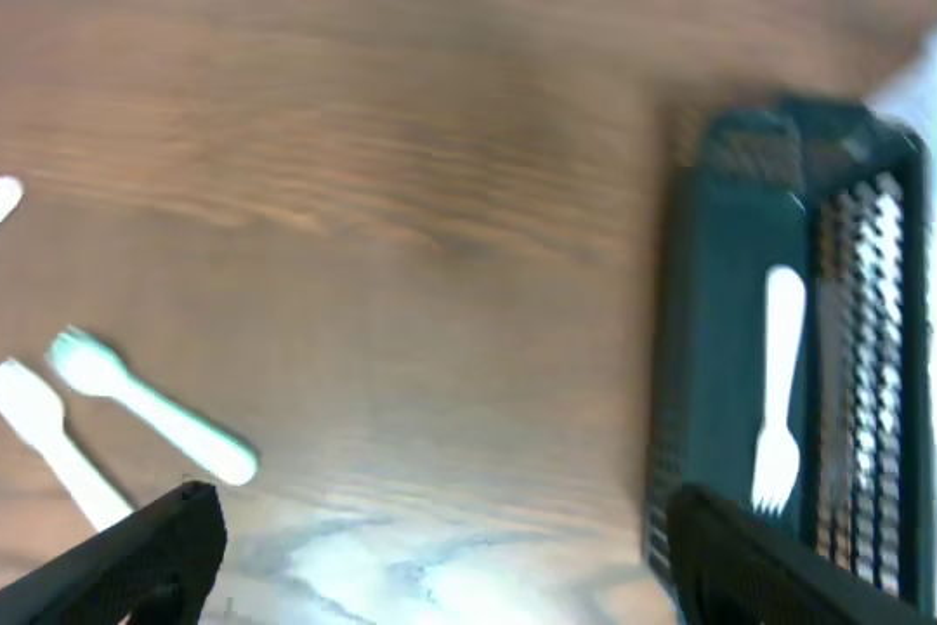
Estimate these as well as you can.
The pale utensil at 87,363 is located 352mm from the end effector's fingertips.
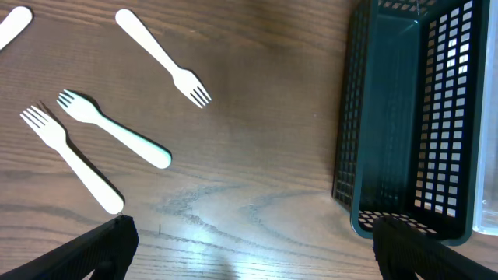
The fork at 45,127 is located 330mm from the end effector's fingertips.
